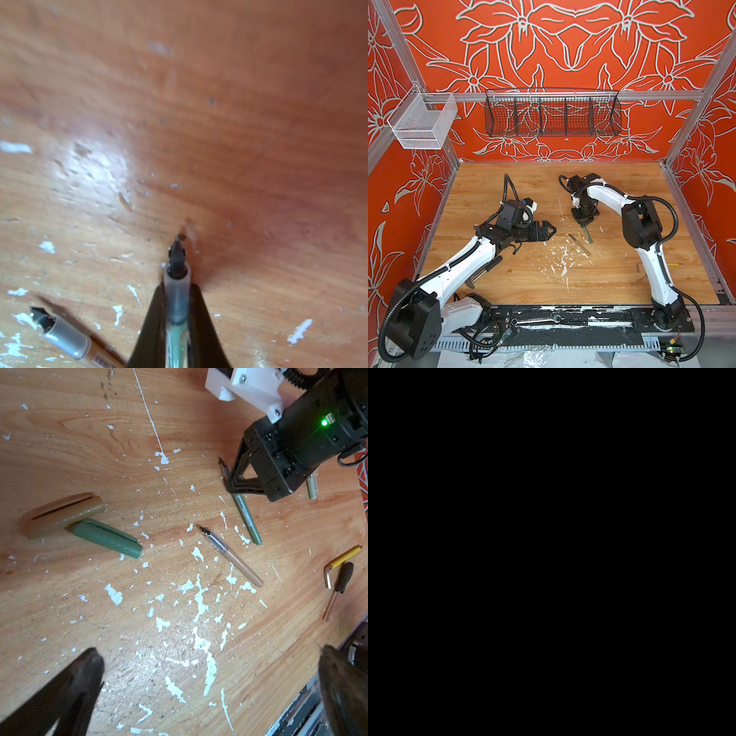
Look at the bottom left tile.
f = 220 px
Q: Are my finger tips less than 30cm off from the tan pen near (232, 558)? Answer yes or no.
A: yes
